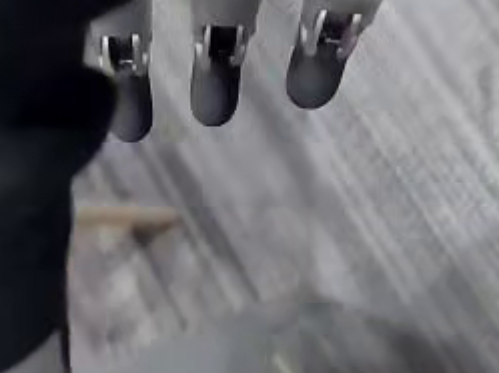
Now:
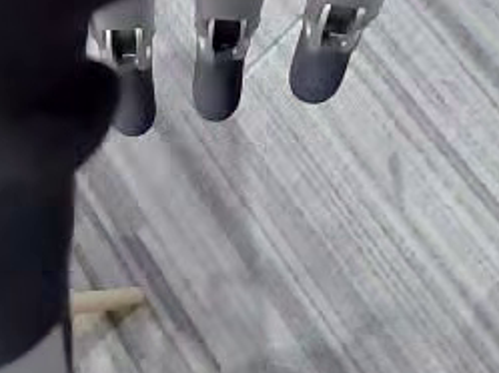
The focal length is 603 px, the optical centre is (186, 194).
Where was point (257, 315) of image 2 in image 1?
[306, 242]
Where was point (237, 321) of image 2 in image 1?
[284, 248]
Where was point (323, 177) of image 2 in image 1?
[399, 93]
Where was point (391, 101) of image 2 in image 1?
[489, 8]
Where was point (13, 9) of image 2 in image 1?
on the gripper
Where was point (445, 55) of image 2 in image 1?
out of view
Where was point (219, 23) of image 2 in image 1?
on the gripper
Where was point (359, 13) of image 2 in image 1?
on the gripper
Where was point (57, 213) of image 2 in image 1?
on the gripper
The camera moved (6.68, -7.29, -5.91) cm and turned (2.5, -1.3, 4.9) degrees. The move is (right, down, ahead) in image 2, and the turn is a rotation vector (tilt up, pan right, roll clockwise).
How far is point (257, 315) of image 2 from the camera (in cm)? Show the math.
Same point in image 1: (306, 242)
Lens distortion: small
With the camera's turn undone = (306, 242) rotated by (-2.5, 1.3, -4.9) degrees = (326, 258)
Disparity in x = 326 - 257 = 69 px
Pixels from centre = 326 - 186 = 140 px
Depth = (focal length * move right - pixels from centre * move ahead) / disparity = (603 * 6.68 - 140 * (-5.91)) / 69 = (4028.04 - (-827.4)) / 69 = 4855.44 / 69 = 70.4 cm
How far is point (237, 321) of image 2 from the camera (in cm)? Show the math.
Same point in image 1: (284, 248)
Lens distortion: small
With the camera's turn undone = (284, 248) rotated by (-2.5, 1.3, -4.9) degrees = (304, 266)
Disparity in x = 304 - 237 = 67 px
Pixels from centre = 304 - 186 = 118 px
Depth = (focal length * move right - pixels from centre * move ahead) / disparity = (603 * 6.68 - 118 * (-5.91)) / 67 = (4028.04 - (-697.38)) / 67 = 4725.42 / 67 = 70.5 cm
